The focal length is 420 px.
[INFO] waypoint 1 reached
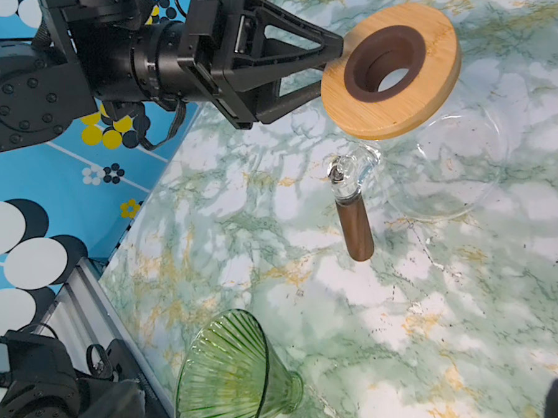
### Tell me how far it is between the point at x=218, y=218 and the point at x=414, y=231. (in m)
0.269 meters.

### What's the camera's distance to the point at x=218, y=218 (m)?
0.541 meters.

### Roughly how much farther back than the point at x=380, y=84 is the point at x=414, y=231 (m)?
0.053 meters.

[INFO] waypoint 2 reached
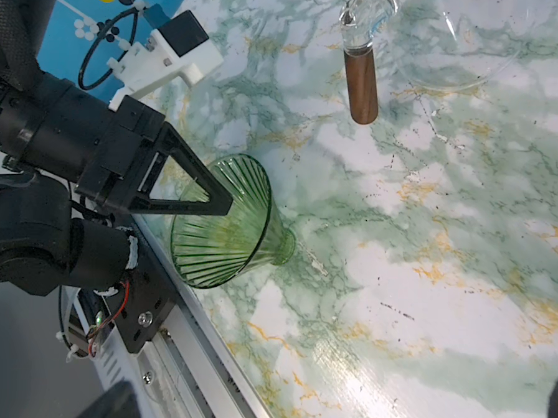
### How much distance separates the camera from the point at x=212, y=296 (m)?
0.411 meters.

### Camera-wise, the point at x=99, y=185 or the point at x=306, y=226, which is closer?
The point at x=99, y=185.

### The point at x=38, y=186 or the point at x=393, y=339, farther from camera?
The point at x=38, y=186.

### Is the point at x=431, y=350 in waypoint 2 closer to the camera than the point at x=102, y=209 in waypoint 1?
Yes.

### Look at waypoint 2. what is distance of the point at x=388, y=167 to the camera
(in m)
0.328 meters.

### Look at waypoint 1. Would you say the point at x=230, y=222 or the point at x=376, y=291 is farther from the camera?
The point at x=230, y=222.

